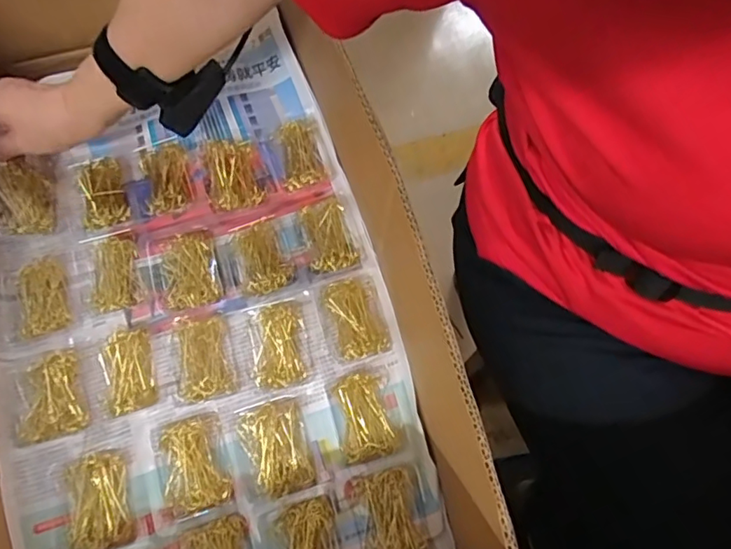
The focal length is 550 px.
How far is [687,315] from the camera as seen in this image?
0.369 meters

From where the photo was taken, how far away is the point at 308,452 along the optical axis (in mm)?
465

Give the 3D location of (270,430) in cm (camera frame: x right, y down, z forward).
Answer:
(-7.9, 12.9, 45.5)

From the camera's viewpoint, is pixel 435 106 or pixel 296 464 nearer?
pixel 296 464

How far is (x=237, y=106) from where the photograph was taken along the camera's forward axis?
58.3 cm

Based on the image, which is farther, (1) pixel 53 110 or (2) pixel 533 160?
(1) pixel 53 110

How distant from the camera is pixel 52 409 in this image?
0.459 metres

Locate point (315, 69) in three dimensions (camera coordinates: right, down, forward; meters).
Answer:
(-0.047, -0.191, 0.510)

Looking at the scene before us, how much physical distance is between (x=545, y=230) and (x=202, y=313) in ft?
0.975

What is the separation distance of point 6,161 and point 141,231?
137 mm

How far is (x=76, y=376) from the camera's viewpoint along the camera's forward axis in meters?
0.482

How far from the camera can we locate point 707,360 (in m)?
0.396

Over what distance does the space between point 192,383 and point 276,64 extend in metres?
0.349

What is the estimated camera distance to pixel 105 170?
0.536m

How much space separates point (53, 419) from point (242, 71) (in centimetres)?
38.8

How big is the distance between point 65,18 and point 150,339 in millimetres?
352

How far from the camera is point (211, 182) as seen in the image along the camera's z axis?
1.805ft

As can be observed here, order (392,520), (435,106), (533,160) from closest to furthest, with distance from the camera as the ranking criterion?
(533,160)
(392,520)
(435,106)

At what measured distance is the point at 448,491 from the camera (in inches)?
16.88

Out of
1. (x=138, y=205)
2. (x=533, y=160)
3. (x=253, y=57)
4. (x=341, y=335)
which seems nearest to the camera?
(x=533, y=160)

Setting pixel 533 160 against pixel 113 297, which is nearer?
pixel 533 160

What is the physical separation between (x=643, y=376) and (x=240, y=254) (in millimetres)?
357

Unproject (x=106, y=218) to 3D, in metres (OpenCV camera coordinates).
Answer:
(-0.245, -0.053, 0.518)
